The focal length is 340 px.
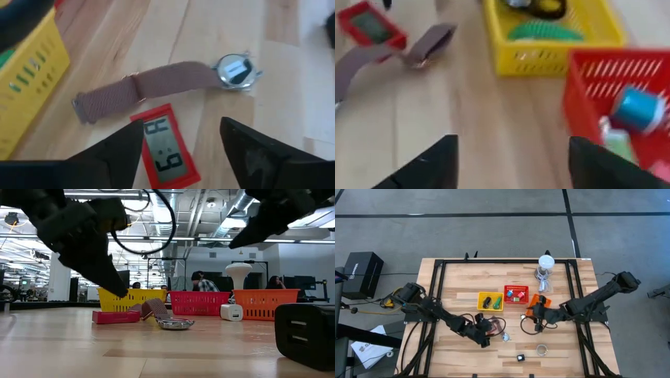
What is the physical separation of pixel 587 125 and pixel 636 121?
6.7cm

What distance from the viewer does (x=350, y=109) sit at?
0.858ft

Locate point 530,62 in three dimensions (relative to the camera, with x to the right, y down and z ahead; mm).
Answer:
(24, -28, 292)

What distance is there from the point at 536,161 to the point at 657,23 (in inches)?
9.86

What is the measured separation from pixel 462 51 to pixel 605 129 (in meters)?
0.147

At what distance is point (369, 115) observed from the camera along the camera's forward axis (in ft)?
0.860

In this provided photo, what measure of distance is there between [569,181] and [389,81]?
171mm

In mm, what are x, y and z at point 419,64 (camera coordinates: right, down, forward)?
(-74, -27, 293)

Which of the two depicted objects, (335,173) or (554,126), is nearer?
(335,173)

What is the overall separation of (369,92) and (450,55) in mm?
82

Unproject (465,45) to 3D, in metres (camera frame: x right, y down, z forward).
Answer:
(-0.037, -0.047, 0.327)

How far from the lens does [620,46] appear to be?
0.281 metres

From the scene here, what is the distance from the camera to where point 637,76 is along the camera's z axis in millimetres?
300

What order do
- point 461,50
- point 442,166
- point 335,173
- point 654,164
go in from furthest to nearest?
point 461,50 → point 654,164 → point 335,173 → point 442,166

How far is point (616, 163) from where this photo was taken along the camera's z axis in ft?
0.279

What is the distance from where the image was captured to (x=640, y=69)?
0.296m

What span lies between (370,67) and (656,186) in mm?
267

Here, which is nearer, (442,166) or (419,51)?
(442,166)

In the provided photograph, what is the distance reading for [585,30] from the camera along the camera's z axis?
0.337 m

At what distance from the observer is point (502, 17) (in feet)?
1.176

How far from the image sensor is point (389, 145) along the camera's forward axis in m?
0.251

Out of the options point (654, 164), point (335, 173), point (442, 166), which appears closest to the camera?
point (442, 166)

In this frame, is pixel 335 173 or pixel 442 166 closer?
pixel 442 166
